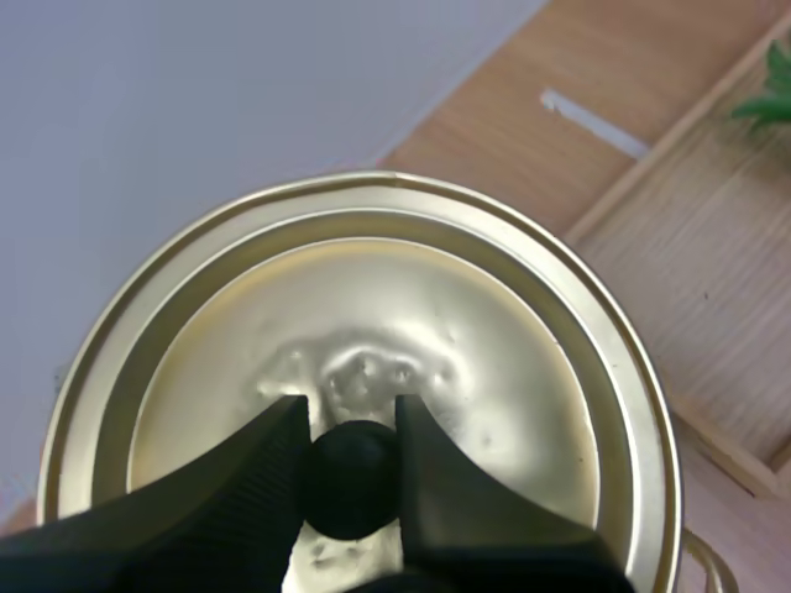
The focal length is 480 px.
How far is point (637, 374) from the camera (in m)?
0.126
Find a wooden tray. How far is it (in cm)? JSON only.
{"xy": [687, 237], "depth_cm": 28.1}
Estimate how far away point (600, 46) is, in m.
0.351
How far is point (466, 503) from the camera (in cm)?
6.7
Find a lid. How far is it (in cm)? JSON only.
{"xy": [350, 290], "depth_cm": 14.9}
